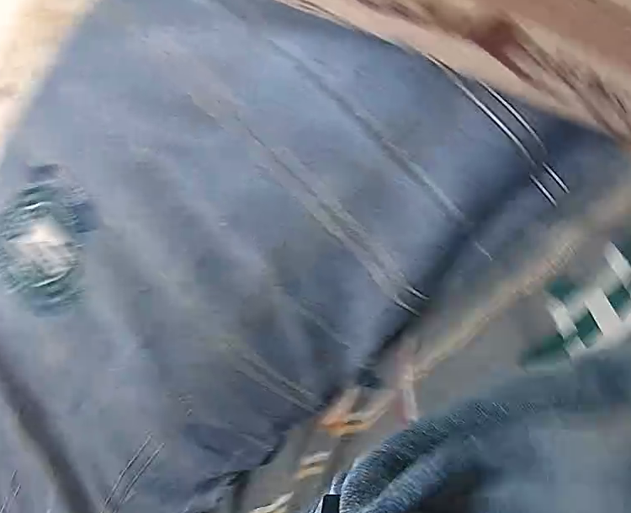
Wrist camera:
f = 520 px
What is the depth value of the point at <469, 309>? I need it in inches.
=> 14.3 inches
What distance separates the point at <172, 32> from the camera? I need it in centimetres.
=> 40.3 centimetres
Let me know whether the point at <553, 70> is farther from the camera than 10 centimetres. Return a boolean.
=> true
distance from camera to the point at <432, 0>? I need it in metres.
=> 0.230 metres
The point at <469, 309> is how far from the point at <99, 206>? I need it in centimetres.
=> 33.3 centimetres
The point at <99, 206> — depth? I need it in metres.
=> 0.454 metres
